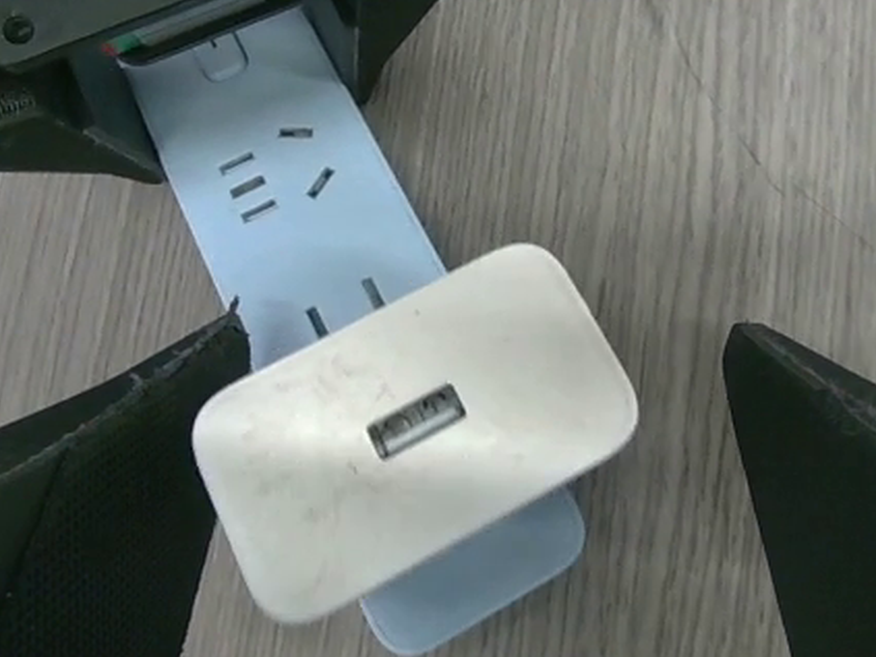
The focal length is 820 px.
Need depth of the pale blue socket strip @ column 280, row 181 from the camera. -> Around 17.4 centimetres
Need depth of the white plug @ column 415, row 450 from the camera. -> Around 9.5 centimetres
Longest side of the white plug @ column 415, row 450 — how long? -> Around 4.9 centimetres
